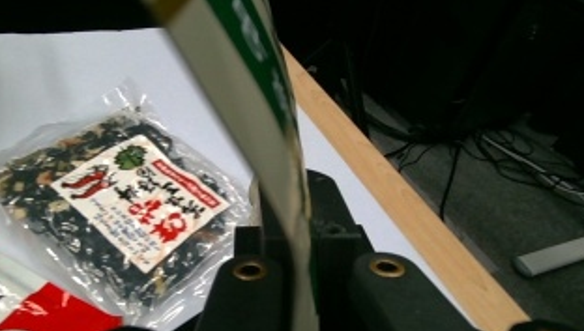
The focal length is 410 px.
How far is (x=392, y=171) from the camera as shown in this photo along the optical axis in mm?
511

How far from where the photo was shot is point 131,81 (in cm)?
50.0

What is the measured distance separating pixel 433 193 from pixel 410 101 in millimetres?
392

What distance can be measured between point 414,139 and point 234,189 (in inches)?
57.72

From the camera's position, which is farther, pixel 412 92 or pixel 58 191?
pixel 412 92

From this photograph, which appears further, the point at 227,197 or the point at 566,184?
the point at 566,184

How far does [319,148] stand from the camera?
48.4cm

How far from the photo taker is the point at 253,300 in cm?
6.3

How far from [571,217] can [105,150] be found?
1789 mm

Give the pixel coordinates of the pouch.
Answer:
[234,53]

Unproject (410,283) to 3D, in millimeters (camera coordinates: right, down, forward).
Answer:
(19, 19, 68)

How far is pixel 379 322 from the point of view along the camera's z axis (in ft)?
0.201

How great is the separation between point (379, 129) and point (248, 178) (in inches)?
54.83

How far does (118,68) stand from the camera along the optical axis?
20.27 inches

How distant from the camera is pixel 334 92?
1712 mm

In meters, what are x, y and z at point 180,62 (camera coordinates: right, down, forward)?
(-0.155, -0.143, 0.557)

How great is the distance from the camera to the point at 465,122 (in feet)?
5.548

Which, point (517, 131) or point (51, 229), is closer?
point (51, 229)
